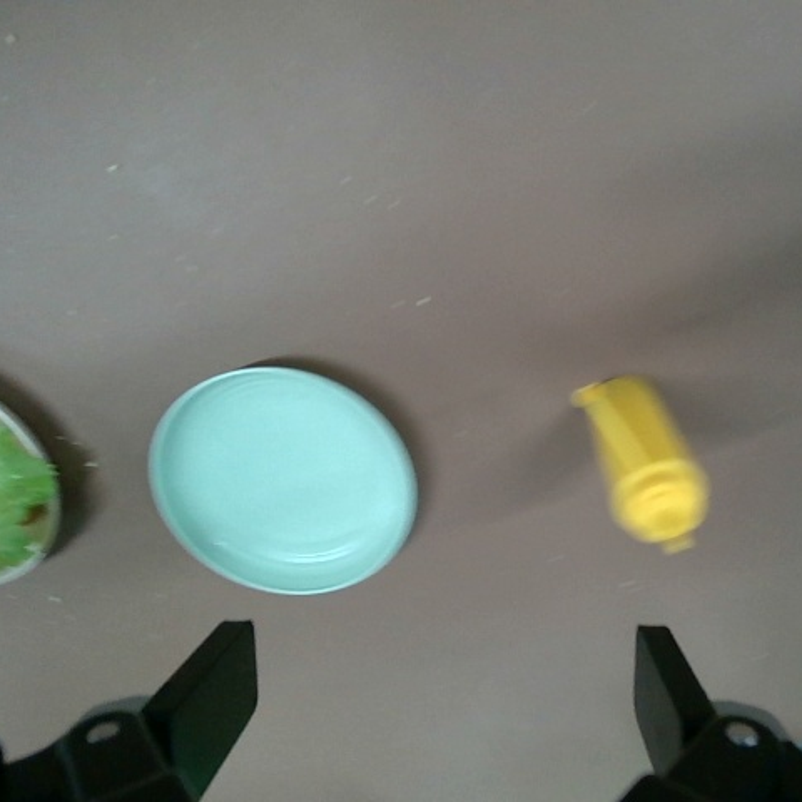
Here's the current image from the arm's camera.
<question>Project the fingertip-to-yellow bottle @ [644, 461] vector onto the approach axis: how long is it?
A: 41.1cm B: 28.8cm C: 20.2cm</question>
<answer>C</answer>
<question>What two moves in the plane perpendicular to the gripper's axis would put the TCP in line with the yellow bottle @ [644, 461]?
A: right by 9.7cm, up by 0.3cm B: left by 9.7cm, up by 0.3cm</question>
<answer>A</answer>
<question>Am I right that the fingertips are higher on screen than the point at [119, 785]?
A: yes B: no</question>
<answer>A</answer>
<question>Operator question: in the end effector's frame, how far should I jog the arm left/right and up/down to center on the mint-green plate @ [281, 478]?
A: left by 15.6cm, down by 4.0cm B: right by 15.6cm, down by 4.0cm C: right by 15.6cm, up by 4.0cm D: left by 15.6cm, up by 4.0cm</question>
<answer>A</answer>
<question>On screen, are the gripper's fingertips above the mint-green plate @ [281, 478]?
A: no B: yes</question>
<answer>A</answer>
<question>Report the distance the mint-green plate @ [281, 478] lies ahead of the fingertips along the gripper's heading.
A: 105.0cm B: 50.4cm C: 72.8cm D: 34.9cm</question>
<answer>D</answer>
